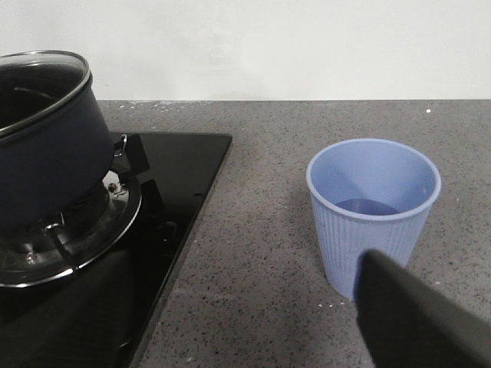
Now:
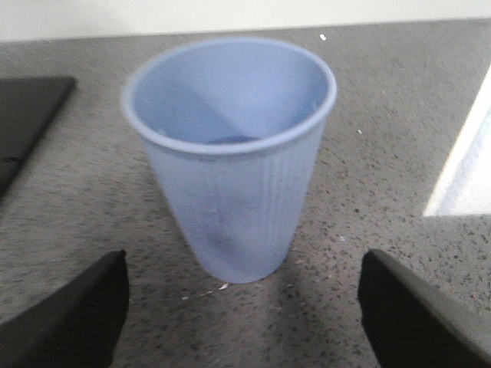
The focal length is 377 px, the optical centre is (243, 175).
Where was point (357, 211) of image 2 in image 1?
[451, 263]
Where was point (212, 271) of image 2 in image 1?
[340, 290]
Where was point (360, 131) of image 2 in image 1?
[458, 199]
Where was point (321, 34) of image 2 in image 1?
[427, 109]
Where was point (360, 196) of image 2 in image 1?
[454, 252]
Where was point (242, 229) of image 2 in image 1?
hidden
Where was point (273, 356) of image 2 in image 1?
hidden
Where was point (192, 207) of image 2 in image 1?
[343, 247]
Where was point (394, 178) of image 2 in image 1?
[484, 240]
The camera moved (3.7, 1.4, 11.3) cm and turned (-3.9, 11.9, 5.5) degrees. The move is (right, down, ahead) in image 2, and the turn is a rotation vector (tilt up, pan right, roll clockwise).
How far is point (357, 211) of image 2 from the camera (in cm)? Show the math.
Match in image 1: (451, 263)
Lens distortion: small
Without the rotation = (451, 263) rotated by (3.9, -11.9, -5.5) degrees = (362, 215)
Shift in x = 362 − 357 = 5 px, too small to triangulate
Depth ≈ 23.7 cm
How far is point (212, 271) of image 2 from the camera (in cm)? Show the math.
Match in image 1: (340, 290)
Lens distortion: small
Without the rotation = (340, 290) rotated by (3.9, -11.9, -5.5) degrees = (268, 254)
Shift in x = 268 − 212 = 56 px
Pixels from centre = 268 − 243 = 25 px
Depth = (focal length × move right − pixels from centre × move ahead) / shift = (377 × 3.7 − 25 × 11.3) / 56 = (1394.9 − 282.5) / 56 = 1112.4 / 56 = 19.9 cm
